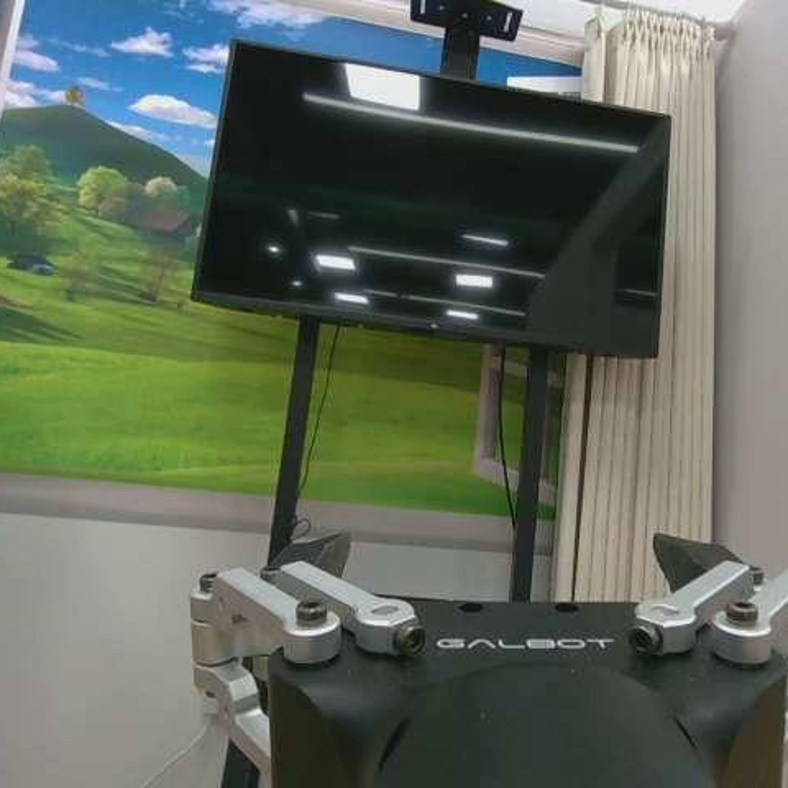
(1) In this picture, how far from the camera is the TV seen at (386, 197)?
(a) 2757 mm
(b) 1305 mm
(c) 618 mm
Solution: (b) 1305 mm
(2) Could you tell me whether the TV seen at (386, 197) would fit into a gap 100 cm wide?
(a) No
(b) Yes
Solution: (b) Yes
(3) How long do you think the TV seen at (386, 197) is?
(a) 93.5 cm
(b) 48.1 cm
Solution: (a) 93.5 cm
